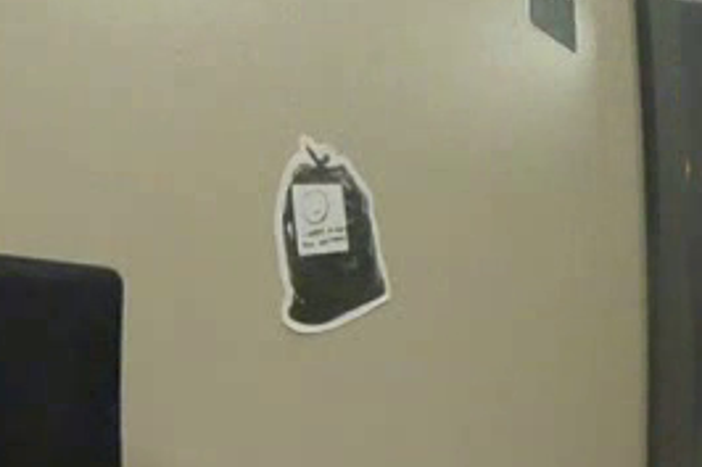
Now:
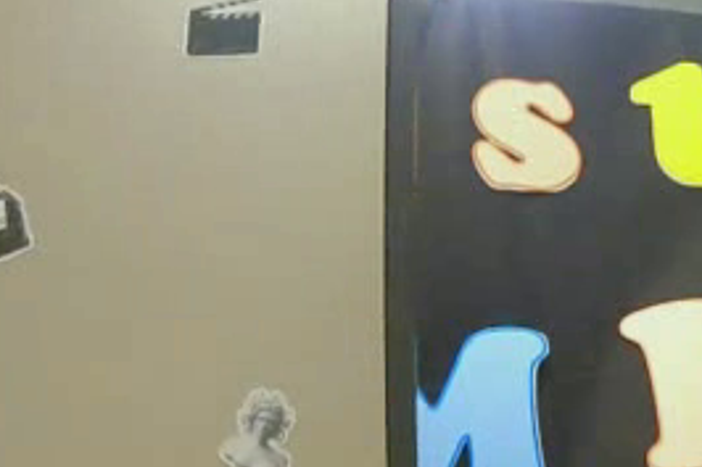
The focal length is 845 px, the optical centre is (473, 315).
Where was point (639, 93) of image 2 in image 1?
out of view
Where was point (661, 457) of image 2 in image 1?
out of view
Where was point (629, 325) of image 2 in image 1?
out of view
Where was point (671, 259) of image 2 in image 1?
out of view
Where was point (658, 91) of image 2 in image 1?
out of view
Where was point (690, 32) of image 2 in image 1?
out of view
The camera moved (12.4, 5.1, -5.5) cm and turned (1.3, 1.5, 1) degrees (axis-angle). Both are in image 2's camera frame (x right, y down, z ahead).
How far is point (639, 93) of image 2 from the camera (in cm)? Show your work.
Same point in image 1: out of view, so can't triangulate
Depth ≈ 139.5 cm
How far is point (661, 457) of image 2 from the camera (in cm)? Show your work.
Same point in image 1: out of view, so can't triangulate
Depth ≈ 115.0 cm
